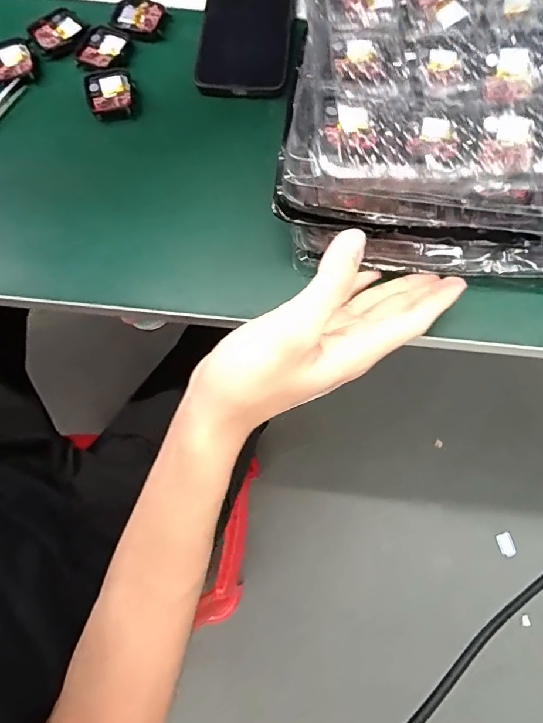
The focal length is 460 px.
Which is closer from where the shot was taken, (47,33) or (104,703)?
(104,703)

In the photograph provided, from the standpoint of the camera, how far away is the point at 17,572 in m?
0.446

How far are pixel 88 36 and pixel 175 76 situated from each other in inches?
3.31

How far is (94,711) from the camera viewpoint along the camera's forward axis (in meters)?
0.328

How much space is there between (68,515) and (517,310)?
0.463 m

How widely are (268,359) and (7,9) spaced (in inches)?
17.51

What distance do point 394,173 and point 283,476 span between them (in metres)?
0.880

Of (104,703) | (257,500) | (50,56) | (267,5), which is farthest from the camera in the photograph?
(257,500)

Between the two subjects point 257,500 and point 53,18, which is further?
point 257,500

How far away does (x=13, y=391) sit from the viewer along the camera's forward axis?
0.597 metres

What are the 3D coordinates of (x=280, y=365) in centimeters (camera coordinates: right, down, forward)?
(0.8, 0.0, 23.7)

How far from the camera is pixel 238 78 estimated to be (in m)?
0.384

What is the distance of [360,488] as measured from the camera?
1.015 meters

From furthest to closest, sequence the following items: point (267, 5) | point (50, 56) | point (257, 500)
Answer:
point (257, 500)
point (50, 56)
point (267, 5)

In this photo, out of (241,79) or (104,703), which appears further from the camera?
(241,79)

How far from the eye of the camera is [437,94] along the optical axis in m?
0.248

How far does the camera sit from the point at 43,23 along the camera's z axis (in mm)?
431

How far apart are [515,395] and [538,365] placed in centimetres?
8.2

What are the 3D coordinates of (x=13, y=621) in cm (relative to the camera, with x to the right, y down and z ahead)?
(-18.6, 19.4, 40.4)

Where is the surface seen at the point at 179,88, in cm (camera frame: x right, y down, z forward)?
(-7.4, -24.1, 40.6)

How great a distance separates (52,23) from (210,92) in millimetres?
160

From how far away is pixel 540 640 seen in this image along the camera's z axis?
847 millimetres

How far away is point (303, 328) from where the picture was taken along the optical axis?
228mm
